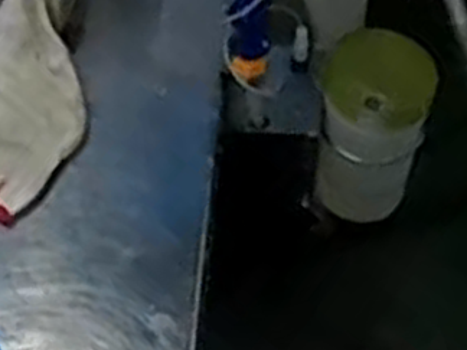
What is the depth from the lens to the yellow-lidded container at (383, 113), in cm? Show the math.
Edge pixels: (392, 31), (339, 220)
Actual size across the line of sight ≈ 14.3 cm
Apparent size = √((392 - 339)² + (220 - 31)²) = 196 px
Focal length ≈ 1080 px
Depth = focal length · actual size / apparent size = 1080 · 14.3 / 196 = 78.8 cm
